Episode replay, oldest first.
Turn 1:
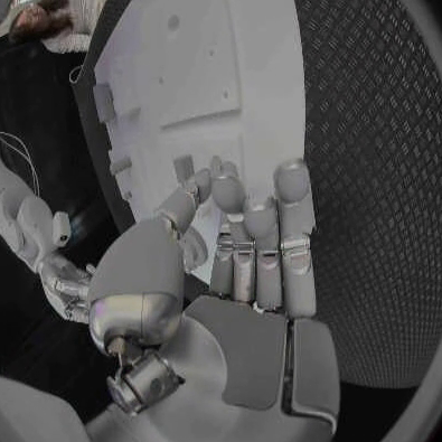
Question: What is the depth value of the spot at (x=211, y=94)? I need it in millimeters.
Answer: 108 mm

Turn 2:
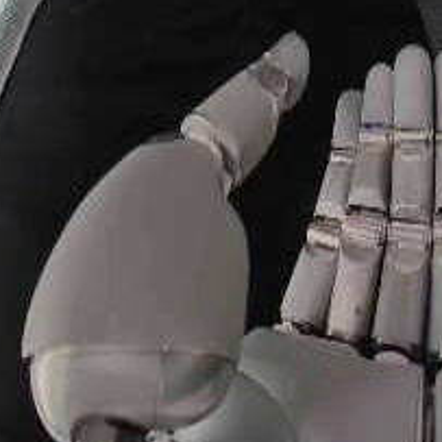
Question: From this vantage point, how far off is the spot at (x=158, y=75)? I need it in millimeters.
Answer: 922 mm

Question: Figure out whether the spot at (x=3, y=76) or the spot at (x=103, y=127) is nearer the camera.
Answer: the spot at (x=103, y=127)

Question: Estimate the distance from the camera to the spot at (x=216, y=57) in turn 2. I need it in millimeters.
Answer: 834 mm

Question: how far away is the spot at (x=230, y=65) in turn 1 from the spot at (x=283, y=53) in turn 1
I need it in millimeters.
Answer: 39 mm

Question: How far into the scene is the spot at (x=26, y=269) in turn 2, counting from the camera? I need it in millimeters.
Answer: 993 mm

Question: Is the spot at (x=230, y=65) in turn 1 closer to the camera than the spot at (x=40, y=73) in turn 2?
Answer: yes

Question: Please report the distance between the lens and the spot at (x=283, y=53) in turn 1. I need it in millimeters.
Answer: 75 mm

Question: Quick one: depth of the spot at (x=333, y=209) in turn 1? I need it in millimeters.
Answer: 109 mm

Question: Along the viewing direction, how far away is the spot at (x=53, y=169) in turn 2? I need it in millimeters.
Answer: 1044 mm

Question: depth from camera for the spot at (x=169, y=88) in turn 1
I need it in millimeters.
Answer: 125 mm

